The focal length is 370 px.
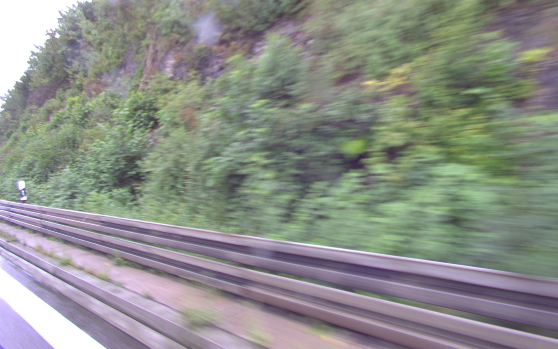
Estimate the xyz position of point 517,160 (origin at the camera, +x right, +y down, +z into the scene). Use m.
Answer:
(3.14, -0.17, 4.69)

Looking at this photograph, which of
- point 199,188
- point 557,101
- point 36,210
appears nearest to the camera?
point 557,101

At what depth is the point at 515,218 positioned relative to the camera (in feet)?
14.0

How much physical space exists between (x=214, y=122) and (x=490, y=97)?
18.2 feet

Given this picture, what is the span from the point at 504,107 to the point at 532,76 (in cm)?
56

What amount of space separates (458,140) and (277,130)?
2971 mm

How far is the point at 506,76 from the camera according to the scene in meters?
5.32

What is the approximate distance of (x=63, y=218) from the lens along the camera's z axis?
28.2 feet

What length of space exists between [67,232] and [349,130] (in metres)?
6.41

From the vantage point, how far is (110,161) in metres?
11.8

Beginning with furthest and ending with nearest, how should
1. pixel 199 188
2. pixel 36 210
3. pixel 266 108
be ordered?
pixel 36 210, pixel 199 188, pixel 266 108

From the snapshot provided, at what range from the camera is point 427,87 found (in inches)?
218

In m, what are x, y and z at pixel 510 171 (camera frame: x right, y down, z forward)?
(3.08, -0.03, 4.74)

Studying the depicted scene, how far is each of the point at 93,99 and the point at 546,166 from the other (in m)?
20.4

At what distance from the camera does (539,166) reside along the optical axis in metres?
4.88

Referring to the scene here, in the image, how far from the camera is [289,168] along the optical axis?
6256 millimetres

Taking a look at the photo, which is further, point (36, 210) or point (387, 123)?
point (36, 210)

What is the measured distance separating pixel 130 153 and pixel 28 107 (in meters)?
47.9

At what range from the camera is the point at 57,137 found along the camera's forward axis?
753 inches

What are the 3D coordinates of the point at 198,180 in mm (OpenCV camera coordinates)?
(-1764, 135, 8146)

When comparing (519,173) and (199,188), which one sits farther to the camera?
(199,188)

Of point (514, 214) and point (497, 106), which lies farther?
point (497, 106)

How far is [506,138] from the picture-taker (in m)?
4.65
